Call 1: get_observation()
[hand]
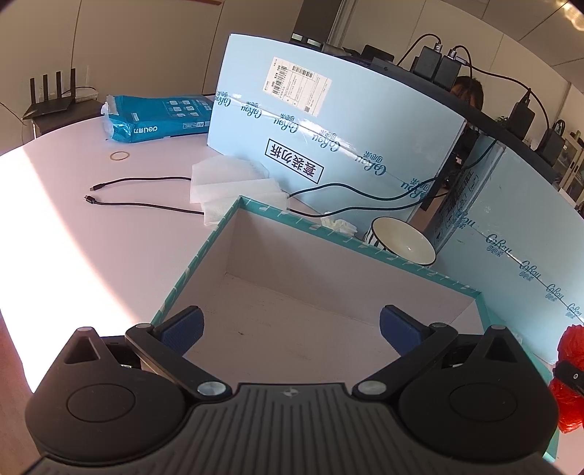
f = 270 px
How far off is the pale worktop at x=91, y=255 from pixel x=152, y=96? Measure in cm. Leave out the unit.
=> 183.7
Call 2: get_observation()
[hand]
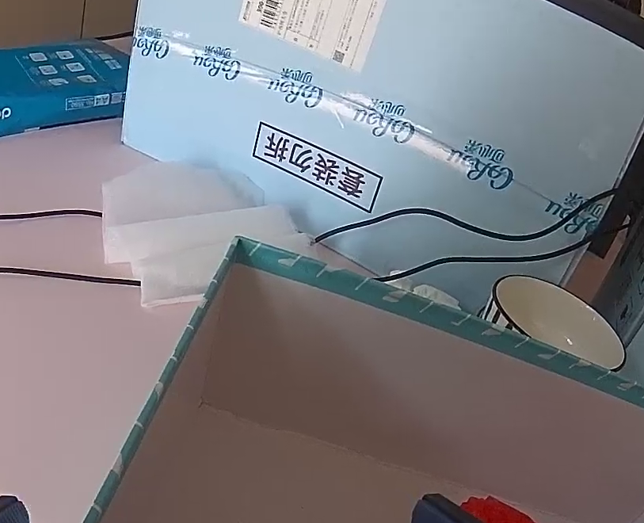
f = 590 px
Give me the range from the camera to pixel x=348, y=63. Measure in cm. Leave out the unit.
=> 46.7
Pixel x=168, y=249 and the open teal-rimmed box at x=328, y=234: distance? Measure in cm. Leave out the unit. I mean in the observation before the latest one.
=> 21.0
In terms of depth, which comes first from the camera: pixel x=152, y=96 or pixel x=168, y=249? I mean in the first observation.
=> pixel x=168, y=249
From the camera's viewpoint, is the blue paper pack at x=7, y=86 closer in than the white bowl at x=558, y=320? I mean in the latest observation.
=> Nope.
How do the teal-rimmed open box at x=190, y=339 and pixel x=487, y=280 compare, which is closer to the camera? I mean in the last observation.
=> teal-rimmed open box at x=190, y=339
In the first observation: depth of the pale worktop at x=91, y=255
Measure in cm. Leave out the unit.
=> 28.2
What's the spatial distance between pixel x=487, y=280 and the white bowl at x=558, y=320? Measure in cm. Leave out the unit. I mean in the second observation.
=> 6.4
